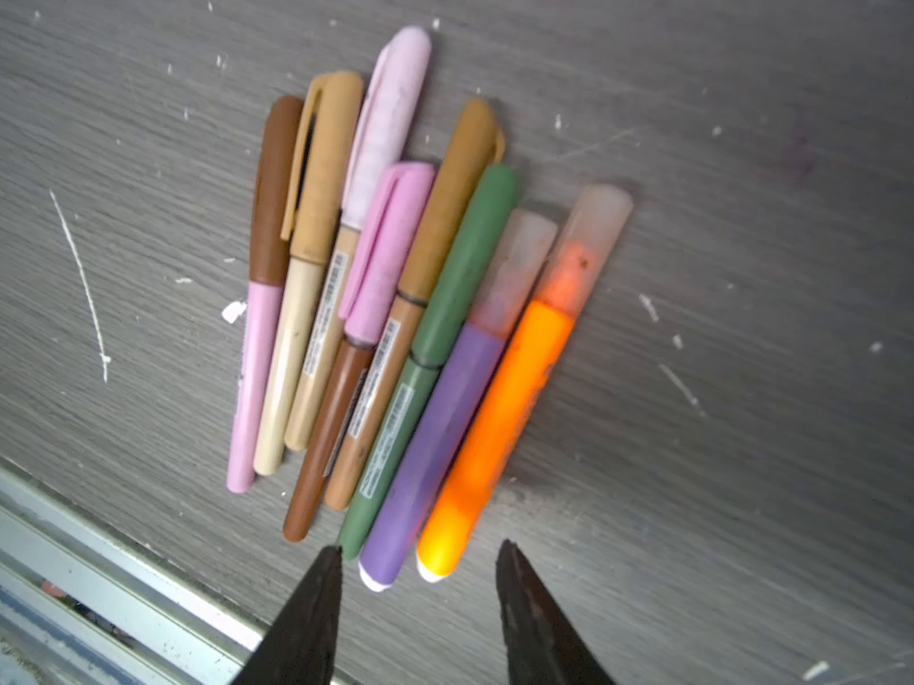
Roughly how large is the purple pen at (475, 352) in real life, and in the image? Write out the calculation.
True span ≈ 13.2 cm
Opposite edges: (370, 588), (538, 214)
Span in pixels = sqrt((538 - 370)^2 + (588 - 214)^2) = 410 px
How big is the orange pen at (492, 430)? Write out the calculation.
True span ≈ 13.5 cm
Opposite edges: (421, 576), (613, 187)
Span in pixels = sqrt((613 - 421)^2 + (576 - 187)^2) = 434 px
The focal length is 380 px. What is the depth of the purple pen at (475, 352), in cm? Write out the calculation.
Depth = focal length * true span / span in pixels = 380 * 13.2 / 410 = 12.2 cm
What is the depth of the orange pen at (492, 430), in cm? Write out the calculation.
Depth = focal length * true span / span in pixels = 380 * 13.5 / 434 = 11.8 cm
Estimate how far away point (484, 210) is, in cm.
11.4
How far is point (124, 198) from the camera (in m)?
0.158
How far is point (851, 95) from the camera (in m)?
0.106
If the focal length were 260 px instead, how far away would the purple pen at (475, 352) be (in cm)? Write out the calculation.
Depth = focal length * true span / span in pixels = 260 * 13.2 / 410 = 8.4 cm
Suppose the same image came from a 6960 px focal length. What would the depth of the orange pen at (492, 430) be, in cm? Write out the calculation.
Depth = focal length * true span / span in pixels = 6960 * 13.5 / 434 = 216.5 cm
